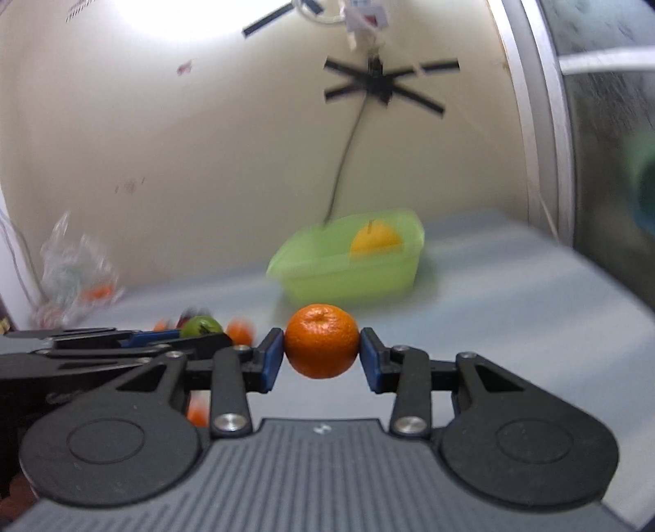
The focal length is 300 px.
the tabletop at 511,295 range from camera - 0.251 metres.
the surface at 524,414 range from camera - 0.051 metres.
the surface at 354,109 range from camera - 0.445 metres.
